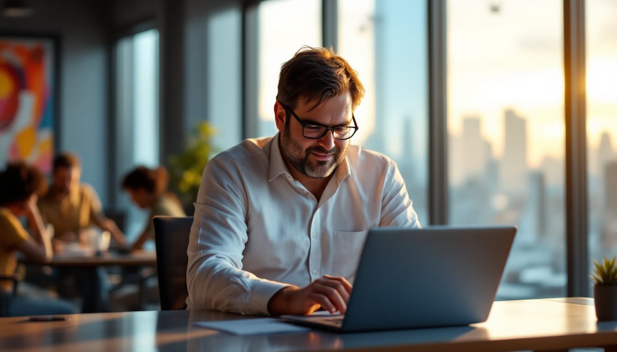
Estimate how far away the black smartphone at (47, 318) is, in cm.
164.1
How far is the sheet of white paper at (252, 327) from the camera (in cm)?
149.5
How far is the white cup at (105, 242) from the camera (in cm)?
497.7
